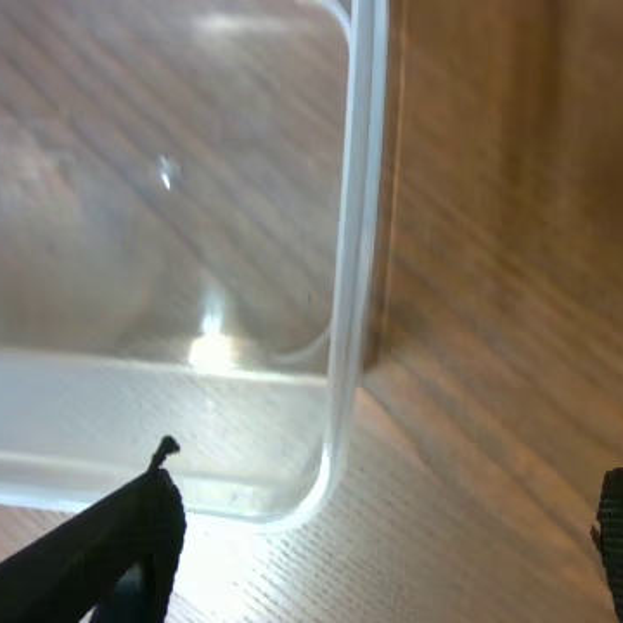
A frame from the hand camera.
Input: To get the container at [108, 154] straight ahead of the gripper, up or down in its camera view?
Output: Up.
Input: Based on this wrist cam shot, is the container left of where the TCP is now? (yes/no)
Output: yes
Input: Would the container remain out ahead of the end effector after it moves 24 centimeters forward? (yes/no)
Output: no
